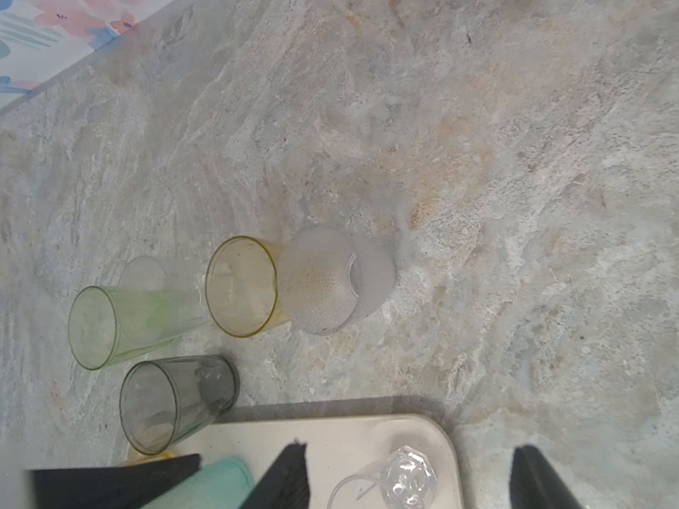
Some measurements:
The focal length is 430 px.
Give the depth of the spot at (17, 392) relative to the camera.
69.4 centimetres
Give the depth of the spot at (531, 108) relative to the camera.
30.6 centimetres
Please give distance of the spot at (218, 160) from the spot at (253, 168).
5.2 centimetres
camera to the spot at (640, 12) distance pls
26.2 centimetres
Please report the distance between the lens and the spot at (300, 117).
43.2 centimetres
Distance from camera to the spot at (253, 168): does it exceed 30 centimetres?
yes
